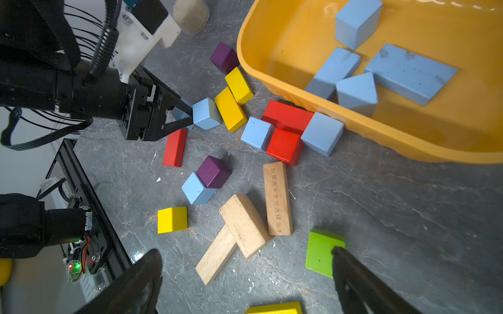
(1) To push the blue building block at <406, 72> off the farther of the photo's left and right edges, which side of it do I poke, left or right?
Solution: right
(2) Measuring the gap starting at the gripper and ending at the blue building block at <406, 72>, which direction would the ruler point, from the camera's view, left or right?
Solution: right
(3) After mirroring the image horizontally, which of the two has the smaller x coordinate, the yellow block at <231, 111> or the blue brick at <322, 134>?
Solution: the blue brick
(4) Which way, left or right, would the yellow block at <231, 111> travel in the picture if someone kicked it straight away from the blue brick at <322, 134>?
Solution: left
